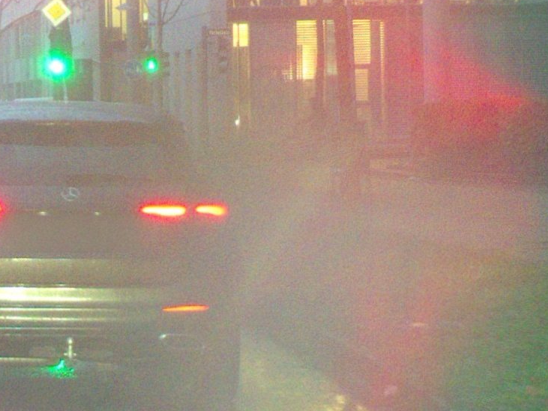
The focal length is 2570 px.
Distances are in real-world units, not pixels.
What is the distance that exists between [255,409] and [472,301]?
6003 mm

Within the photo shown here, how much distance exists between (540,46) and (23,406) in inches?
2546

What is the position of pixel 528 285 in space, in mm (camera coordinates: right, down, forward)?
(1900, 593, 19452)

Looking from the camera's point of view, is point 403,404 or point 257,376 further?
point 403,404

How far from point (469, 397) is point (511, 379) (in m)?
0.53

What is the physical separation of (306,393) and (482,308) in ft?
16.7

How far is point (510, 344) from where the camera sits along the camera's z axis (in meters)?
14.9

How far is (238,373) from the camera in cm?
1254

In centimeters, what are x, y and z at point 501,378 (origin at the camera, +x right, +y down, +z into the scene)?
(118, 89, 1346)

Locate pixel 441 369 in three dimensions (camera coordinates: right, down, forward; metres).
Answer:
(0.92, 0.90, 14.28)

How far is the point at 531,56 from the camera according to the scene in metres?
76.5

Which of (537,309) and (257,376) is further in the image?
(537,309)

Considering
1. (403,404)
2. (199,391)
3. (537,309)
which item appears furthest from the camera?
(537,309)

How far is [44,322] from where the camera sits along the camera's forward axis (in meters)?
12.4

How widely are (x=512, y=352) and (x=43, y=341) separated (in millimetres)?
3244

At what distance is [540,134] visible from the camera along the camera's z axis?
4828cm

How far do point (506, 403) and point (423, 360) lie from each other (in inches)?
86.5

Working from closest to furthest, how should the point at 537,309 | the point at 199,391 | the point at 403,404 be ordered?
the point at 199,391, the point at 403,404, the point at 537,309

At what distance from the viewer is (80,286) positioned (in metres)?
12.5

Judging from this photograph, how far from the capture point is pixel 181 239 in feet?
41.2

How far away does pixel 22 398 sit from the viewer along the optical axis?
40.8 feet

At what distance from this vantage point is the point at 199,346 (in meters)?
12.6
